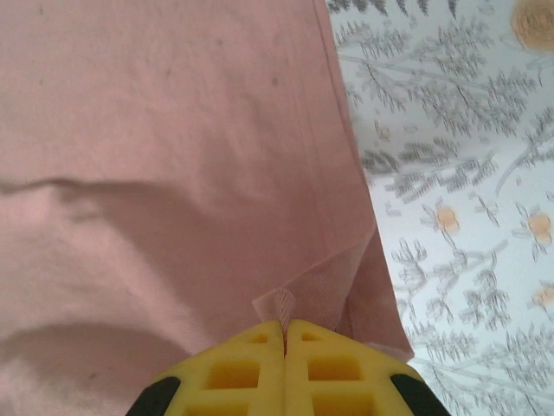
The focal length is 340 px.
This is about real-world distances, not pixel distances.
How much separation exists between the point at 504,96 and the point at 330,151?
0.116 meters

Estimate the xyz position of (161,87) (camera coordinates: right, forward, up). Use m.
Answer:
(-0.082, 0.233, 0.083)

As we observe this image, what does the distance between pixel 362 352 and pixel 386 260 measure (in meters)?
0.157

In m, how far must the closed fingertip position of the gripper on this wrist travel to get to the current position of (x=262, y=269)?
0.133

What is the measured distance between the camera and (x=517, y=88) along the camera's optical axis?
0.214 meters

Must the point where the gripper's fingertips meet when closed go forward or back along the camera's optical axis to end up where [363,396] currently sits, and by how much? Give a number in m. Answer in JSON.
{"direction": "back", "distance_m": 0.035}

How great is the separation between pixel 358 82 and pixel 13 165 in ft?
0.822

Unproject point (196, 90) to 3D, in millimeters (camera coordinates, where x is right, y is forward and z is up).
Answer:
(-57, 231, 80)

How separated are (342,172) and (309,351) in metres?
0.164

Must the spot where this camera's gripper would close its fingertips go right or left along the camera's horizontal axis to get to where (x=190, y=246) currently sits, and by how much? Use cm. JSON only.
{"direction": "left", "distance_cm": 6.1}

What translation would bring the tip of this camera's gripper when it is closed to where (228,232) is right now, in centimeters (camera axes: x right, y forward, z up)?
(-3.6, 13.5, 1.9)

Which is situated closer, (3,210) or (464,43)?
(464,43)

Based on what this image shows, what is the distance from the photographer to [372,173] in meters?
0.221

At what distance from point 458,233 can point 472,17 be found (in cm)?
14.0

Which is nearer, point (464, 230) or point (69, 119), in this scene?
point (464, 230)

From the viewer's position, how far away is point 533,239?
21.3 centimetres

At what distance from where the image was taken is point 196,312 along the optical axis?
22.6 centimetres

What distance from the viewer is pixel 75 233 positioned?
233 millimetres

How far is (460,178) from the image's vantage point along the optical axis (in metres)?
0.217

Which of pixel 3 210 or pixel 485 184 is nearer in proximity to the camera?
pixel 485 184

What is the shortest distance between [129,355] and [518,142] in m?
0.296

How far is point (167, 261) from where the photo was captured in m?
0.229

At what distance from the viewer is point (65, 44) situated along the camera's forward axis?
0.782ft

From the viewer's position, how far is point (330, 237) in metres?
0.221

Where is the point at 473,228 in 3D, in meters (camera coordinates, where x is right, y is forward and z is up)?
(0.124, 0.216, -0.013)
